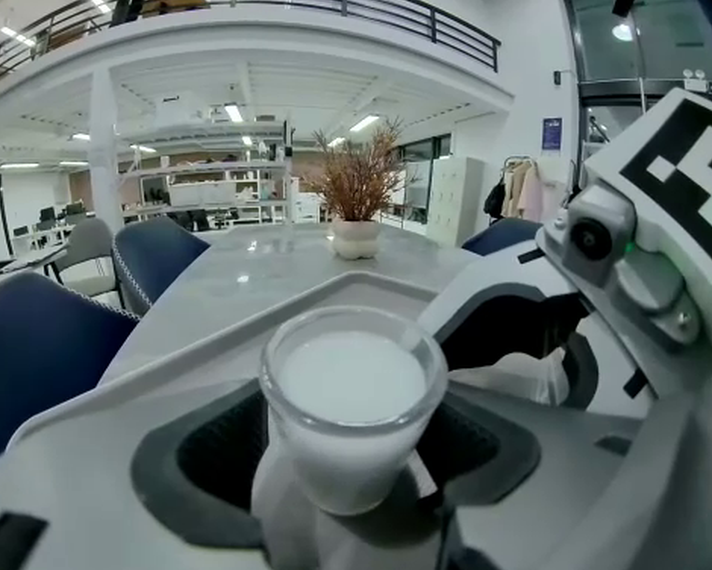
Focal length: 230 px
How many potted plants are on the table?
Just one.
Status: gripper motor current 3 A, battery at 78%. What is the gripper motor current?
3 A.
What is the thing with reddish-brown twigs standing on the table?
It is a dried-looking plant in a pale pot.
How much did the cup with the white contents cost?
The photo can't show its price.
What's the z-distance of the dried plant seen at [353, 191] from the camera? (Unit: feet)
1.3ft
Calculate the distance from the point at [223, 279] to the dried plant seen at [353, 191]. (Unit: feet)
0.9ft
